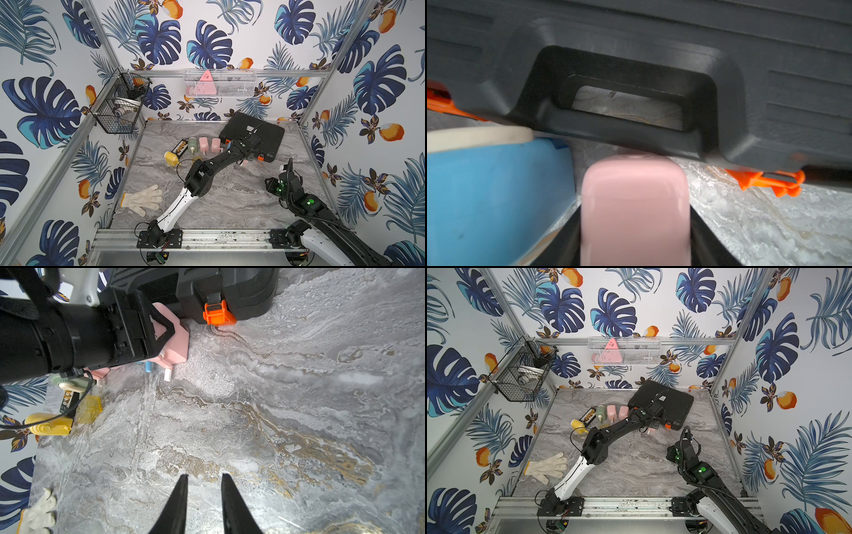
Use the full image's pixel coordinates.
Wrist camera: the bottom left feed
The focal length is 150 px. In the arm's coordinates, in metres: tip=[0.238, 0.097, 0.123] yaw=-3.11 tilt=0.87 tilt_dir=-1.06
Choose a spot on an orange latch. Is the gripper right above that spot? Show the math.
Orange latch: pixel (218, 314)
Where the gripper would land: (249, 464)
Error right in the image: about -0.018 m
Error up in the image: about 0.187 m
Image right, in the arm's axes = (cos(yaw), sin(yaw)) = (cos(-3.11), sin(-3.11)) = (-1.000, -0.032)
Image up, in the arm's axes = (-sin(yaw), cos(yaw)) = (0.032, -1.000)
Move = error right * image right + error up * image up = -0.018 * (-1.000, -0.032) + 0.187 * (0.032, -1.000) = (0.024, -0.186) m
Goal = tip + move = (0.238, 0.097) + (0.024, -0.186) = (0.262, -0.089) m
Distance to move = sqrt(0.024^2 + (-0.186)^2) = 0.188 m
Lined up (within 0.02 m)? 0.188 >= 0.02, so no
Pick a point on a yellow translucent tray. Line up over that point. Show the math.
Yellow translucent tray: pixel (89, 409)
Where the gripper would land: (249, 464)
Error right in the image: about -0.370 m
Error up in the image: about 0.096 m
Image right, in the arm's axes = (cos(yaw), sin(yaw)) = (cos(-3.11), sin(-3.11)) = (-1.000, -0.032)
Image up, in the arm's axes = (-sin(yaw), cos(yaw)) = (0.032, -1.000)
Move = error right * image right + error up * image up = -0.370 * (-1.000, -0.032) + 0.096 * (0.032, -1.000) = (0.373, -0.084) m
Goal = tip + move = (0.238, 0.097) + (0.373, -0.084) = (0.611, 0.013) m
Distance to move = sqrt(0.373^2 + (-0.084)^2) = 0.382 m
Lined up before the move (within 0.02 m)? 0.382 >= 0.02, so no
